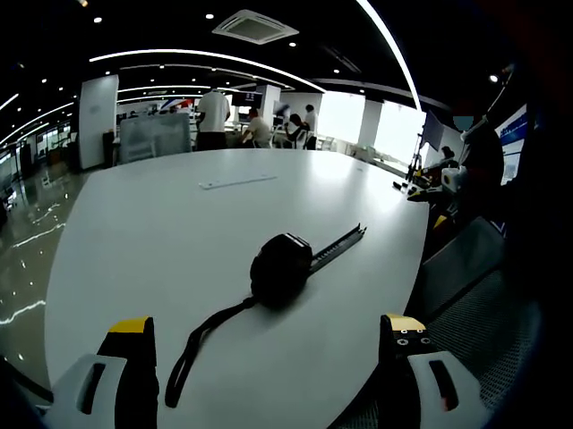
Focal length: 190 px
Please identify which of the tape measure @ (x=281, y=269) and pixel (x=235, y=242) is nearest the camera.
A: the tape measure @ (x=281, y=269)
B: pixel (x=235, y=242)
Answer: A
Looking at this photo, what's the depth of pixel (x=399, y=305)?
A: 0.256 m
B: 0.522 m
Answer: A
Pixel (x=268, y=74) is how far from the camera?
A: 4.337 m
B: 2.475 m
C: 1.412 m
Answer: A
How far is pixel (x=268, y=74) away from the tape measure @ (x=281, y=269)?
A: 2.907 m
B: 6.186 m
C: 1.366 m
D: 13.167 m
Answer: B
